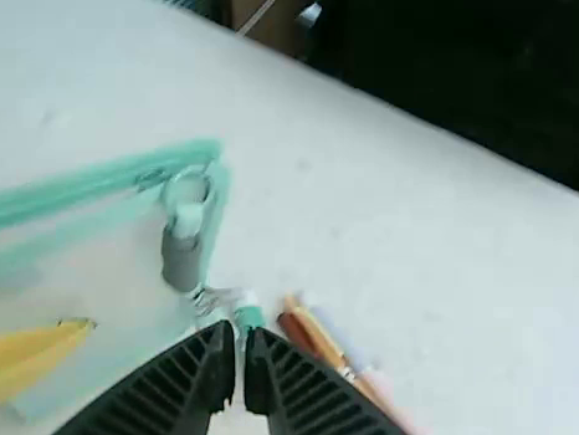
> distance from camera to pixel (574, 173)? Use a full sentence.
From the lens, pixel (574, 173) is about 68.3 centimeters away.
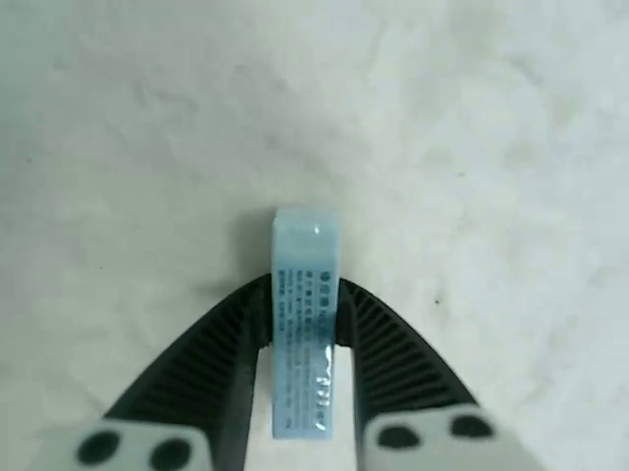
> distance from camera to pixel (217, 369)? Use a full sentence.
From the lens, pixel (217, 369) is about 9.4 centimeters away.
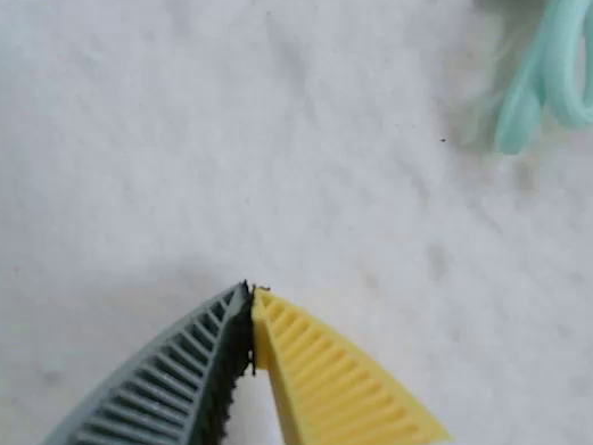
> distance from camera to pixel (215, 415)? Use a full sentence.
From the lens, pixel (215, 415) is about 9.4 centimeters away.
